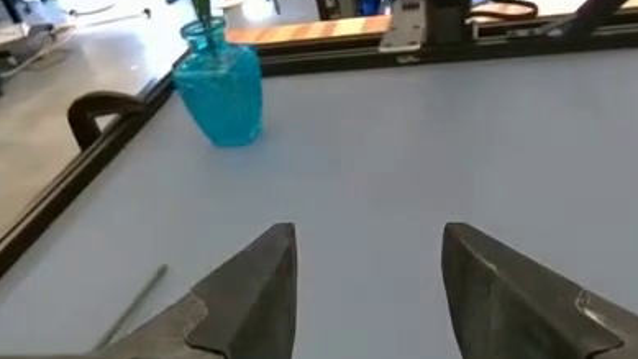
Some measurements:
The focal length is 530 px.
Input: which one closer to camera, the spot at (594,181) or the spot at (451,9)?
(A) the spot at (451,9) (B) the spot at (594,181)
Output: (B) the spot at (594,181)
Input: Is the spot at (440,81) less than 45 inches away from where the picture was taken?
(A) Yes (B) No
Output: (A) Yes
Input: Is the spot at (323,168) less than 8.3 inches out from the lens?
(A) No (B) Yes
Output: (A) No
